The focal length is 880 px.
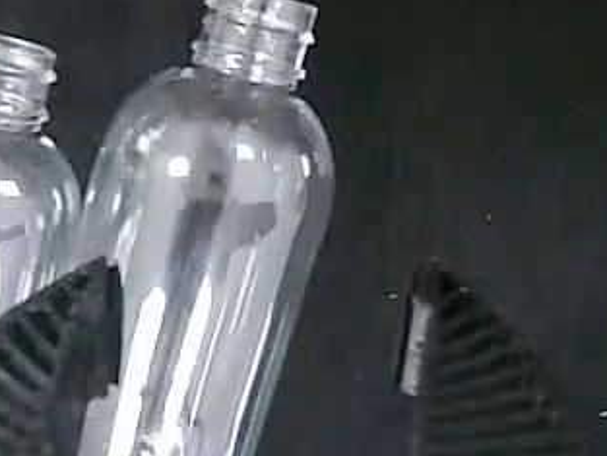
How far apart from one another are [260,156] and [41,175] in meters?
0.04

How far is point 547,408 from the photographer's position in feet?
0.34

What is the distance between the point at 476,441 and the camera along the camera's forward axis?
0.10 metres

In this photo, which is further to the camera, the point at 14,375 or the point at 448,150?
the point at 448,150

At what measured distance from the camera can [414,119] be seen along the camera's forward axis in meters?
0.17

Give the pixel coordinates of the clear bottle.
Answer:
(196,356)

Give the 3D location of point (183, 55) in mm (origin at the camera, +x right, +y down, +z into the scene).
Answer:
(-23, -33, 167)

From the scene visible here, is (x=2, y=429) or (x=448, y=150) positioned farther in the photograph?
(x=448, y=150)

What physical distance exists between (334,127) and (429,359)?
0.230 ft

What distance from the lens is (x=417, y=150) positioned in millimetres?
173

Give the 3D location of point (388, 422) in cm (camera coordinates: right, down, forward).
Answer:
(1.7, 4.0, 19.0)

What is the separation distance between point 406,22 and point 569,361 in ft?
0.25

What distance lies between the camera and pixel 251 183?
0.456 feet

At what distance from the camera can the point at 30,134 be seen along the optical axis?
0.507ft

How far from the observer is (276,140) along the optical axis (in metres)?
0.14

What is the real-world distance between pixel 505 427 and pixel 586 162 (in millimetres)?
87

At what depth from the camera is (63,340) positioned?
111mm
